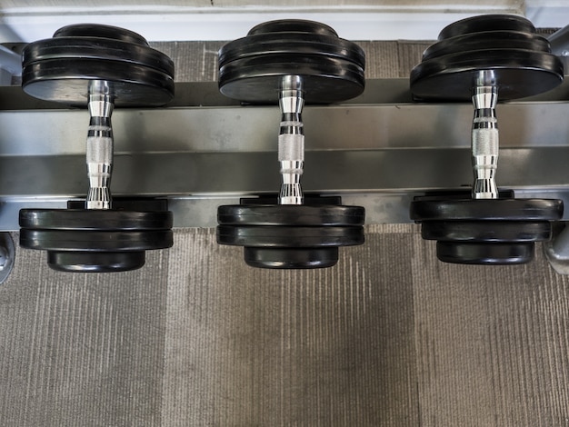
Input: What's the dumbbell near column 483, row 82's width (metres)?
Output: 0.170
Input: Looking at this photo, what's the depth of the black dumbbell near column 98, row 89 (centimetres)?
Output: 75.6
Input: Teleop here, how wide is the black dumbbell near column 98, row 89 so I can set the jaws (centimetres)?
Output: 16.7
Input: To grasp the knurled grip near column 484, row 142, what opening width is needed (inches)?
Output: 1.3
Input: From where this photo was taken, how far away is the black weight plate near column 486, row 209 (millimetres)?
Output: 735
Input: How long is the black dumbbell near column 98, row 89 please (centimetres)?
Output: 28.2
